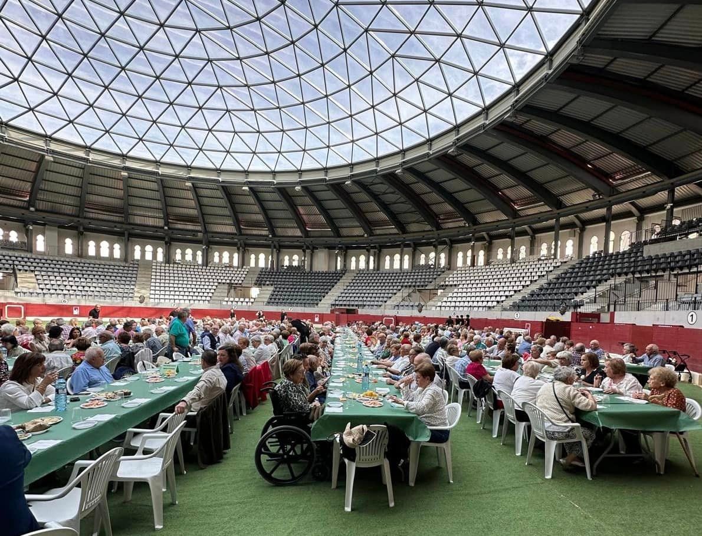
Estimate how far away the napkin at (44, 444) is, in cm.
482.4
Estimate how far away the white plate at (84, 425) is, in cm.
555.5
